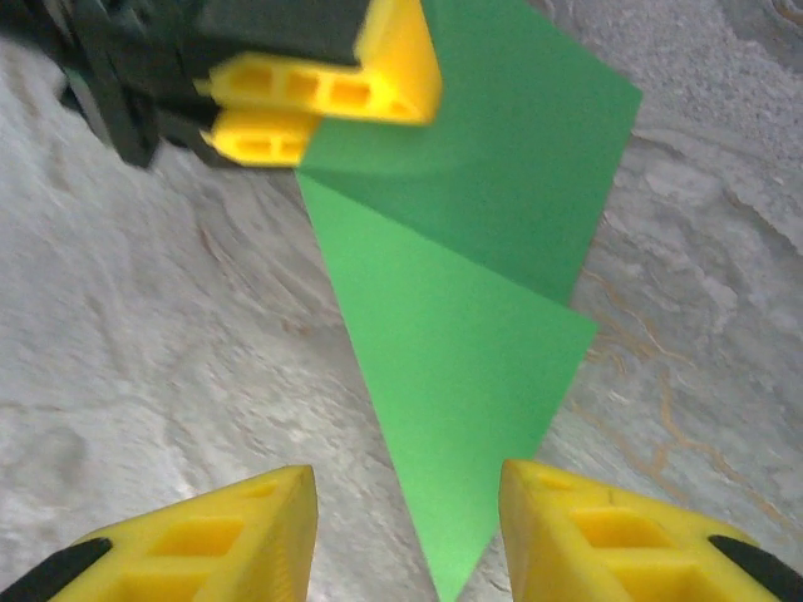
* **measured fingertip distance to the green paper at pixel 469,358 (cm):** 5.2
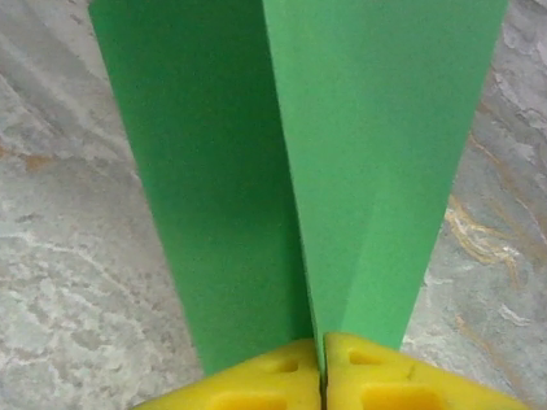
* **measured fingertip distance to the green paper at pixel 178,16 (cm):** 8.5
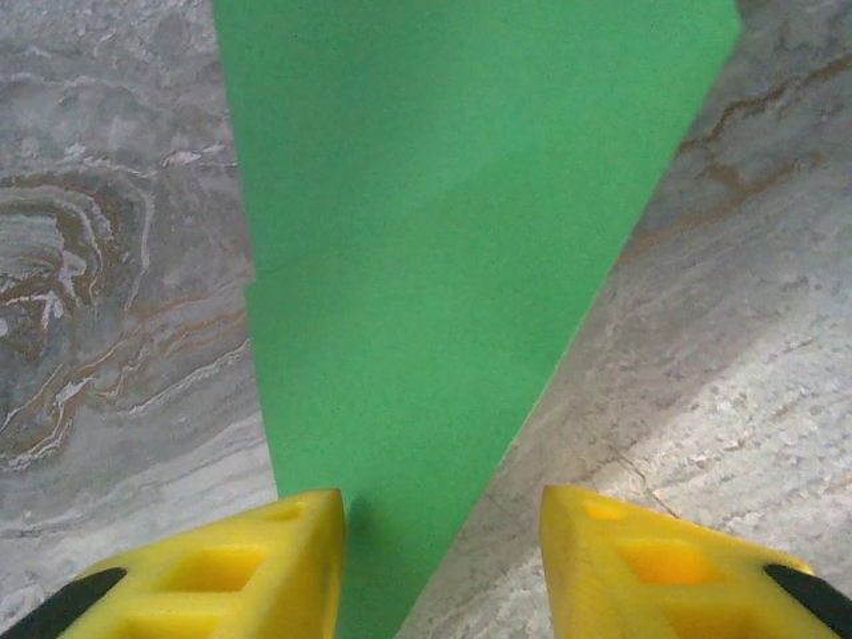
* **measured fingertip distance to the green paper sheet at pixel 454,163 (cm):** 7.1
